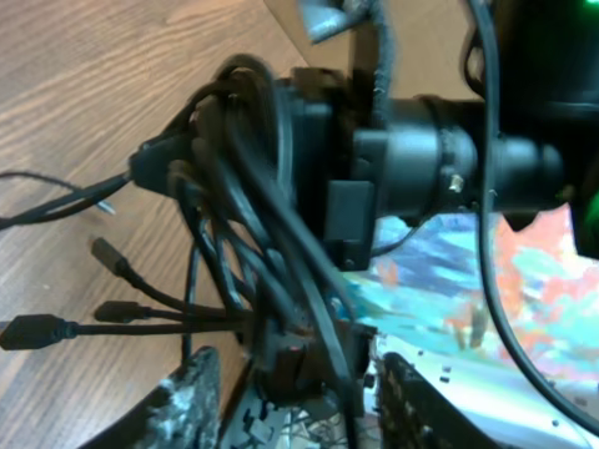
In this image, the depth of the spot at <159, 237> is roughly 0.45 m.
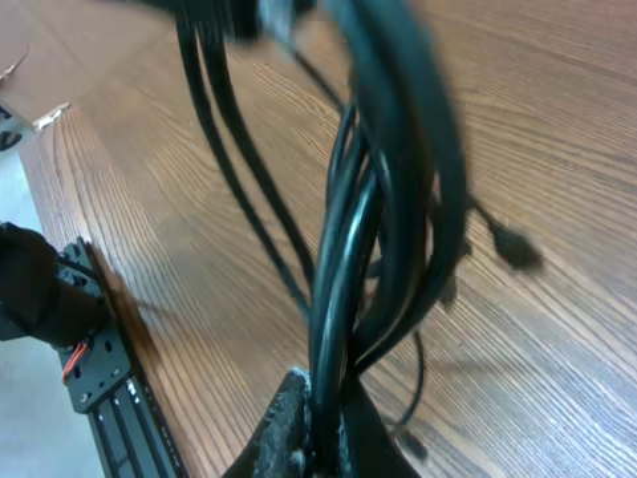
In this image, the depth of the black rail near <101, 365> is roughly 0.45 m.
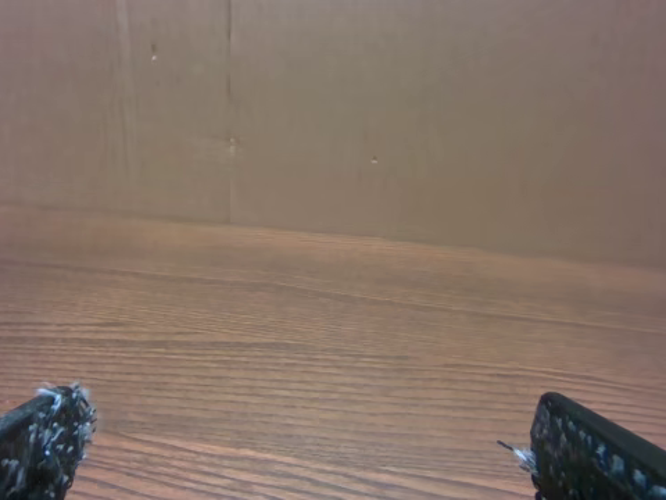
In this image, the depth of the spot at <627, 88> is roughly 0.54 m.
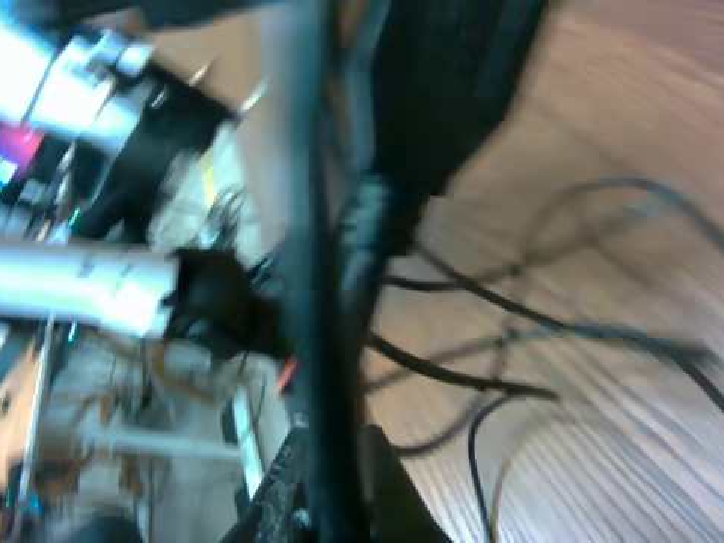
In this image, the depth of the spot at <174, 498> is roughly 1.89 m.
